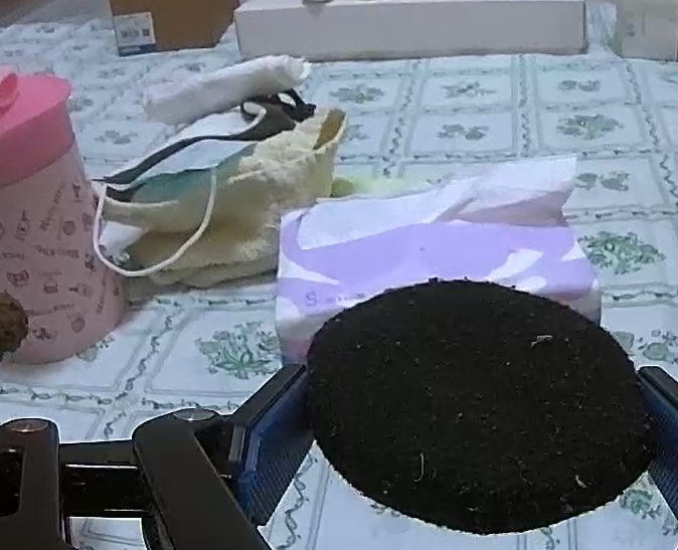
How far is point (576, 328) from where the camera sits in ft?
0.454

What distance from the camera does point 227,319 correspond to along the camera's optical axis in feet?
1.341

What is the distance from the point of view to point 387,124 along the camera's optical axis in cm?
59.2

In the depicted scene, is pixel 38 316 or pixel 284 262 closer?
pixel 284 262

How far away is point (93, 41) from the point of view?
35.16 inches

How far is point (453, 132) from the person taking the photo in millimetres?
569

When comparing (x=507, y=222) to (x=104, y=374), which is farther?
(x=104, y=374)

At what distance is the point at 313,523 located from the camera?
0.291 meters

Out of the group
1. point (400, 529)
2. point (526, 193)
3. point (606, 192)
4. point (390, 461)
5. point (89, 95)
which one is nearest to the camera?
point (390, 461)

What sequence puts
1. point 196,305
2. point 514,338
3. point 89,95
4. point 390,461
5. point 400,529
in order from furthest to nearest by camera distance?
point 89,95 > point 196,305 > point 400,529 > point 514,338 > point 390,461

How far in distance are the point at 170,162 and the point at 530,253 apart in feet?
0.750

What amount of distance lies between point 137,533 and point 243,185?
202mm

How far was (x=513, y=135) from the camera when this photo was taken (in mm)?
552

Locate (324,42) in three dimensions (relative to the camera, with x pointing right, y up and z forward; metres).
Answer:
(-0.018, 0.230, 0.730)

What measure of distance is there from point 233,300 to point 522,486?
1.076ft

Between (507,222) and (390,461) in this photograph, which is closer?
(390,461)

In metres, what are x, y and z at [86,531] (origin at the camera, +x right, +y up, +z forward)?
(-0.102, -0.101, 0.273)

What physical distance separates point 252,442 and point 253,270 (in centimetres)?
32.8

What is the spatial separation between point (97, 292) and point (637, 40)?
551 mm

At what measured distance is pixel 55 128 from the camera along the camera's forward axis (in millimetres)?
359

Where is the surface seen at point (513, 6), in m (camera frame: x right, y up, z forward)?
(0.161, 0.254, 0.669)

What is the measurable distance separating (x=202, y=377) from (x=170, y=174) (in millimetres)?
112

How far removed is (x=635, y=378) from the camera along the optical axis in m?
0.125
